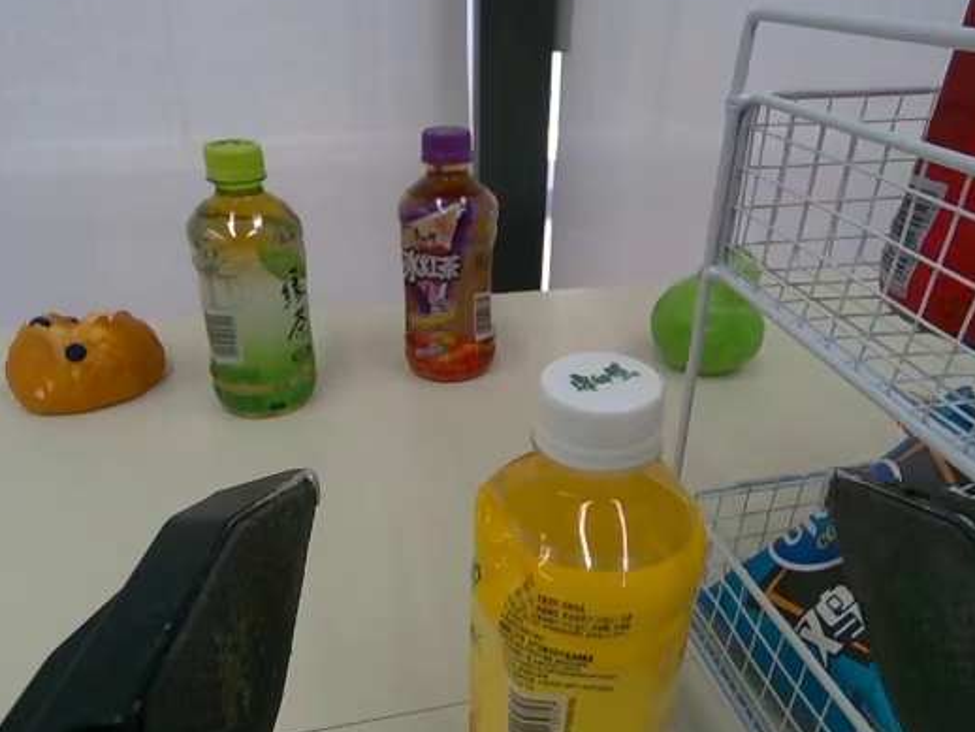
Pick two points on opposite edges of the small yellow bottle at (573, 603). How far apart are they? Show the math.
True size ≈ 5.6 cm
Edges: (473, 600), (691, 608)
Apparent size = √((691 - 473)² + (608 - 600)²) = 218 px
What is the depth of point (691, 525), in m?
0.186
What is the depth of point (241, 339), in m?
0.428
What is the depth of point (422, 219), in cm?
44.7
